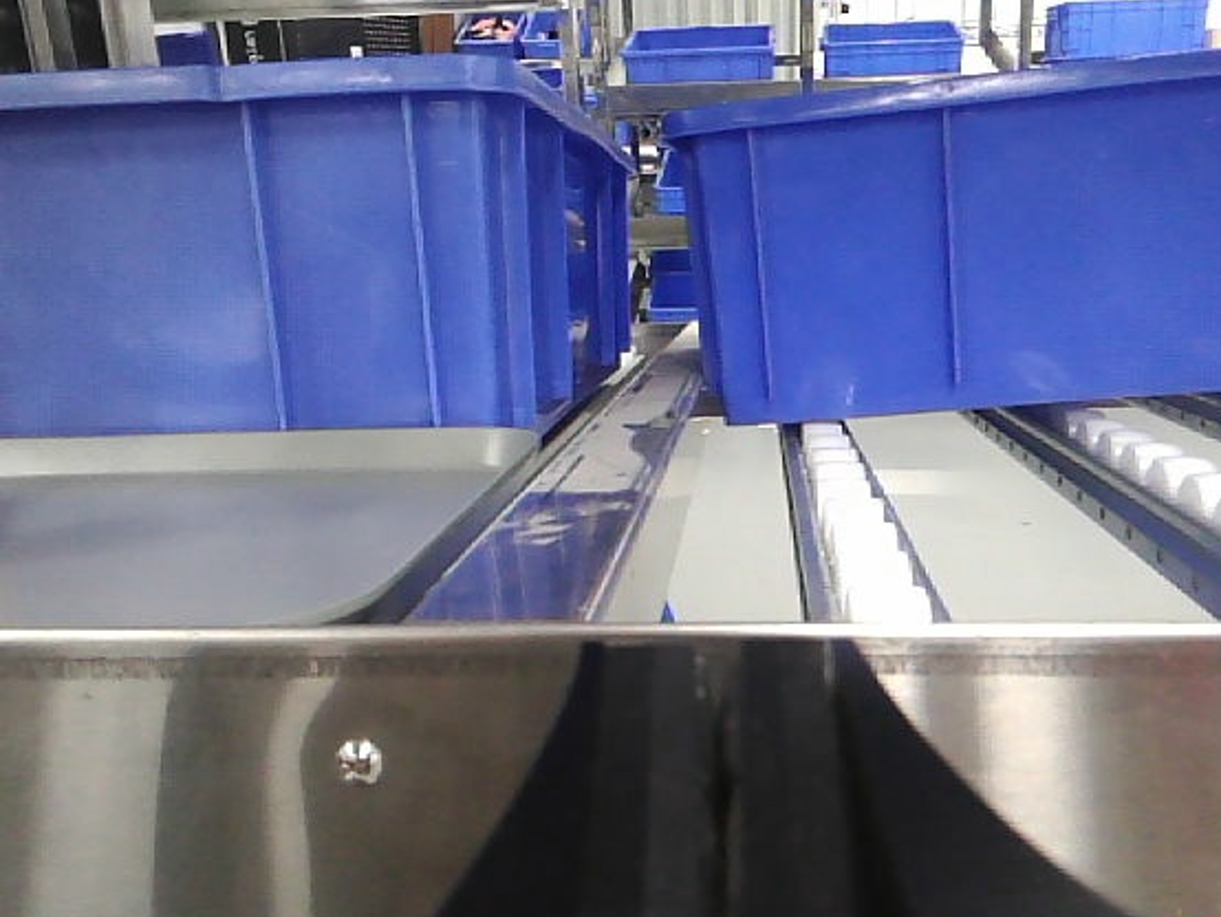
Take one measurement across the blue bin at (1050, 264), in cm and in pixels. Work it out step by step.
Real size ≈ 17.0 cm
Endpoints: (1037, 72), (1060, 400)
Apparent size = sqrt((1060 - 1037)^2 + (400 - 72)^2) = 329 px
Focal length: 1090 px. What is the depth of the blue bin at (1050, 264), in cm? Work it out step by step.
Depth = focal length * real size / apparent size = 1090 * 17.0 / 329 = 56.3 cm
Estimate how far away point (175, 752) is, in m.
0.206
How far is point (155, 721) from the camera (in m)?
0.206
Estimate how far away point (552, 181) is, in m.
0.582
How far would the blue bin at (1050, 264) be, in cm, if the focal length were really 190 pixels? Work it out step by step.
Depth = focal length * real size / apparent size = 190 * 17.0 / 329 = 9.8 cm
